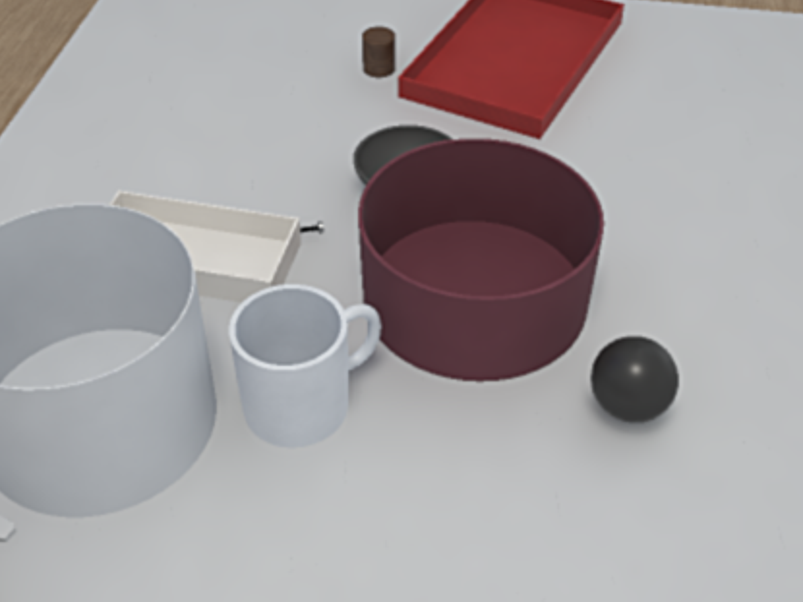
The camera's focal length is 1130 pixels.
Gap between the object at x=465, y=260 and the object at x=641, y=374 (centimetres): 3.7 cm
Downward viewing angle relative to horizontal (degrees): 45°
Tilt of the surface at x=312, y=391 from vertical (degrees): 1°
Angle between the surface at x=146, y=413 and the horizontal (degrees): 90°
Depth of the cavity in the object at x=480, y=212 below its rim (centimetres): 9.2 cm
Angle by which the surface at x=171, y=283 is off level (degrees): 90°
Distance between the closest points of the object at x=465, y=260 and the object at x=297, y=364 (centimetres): 1.6 cm
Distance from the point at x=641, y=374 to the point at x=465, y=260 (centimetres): 22.6 cm
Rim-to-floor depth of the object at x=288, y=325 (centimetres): 8.6 cm
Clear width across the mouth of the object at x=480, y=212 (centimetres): 19.2 cm
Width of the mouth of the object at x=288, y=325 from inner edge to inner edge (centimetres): 7.8 cm
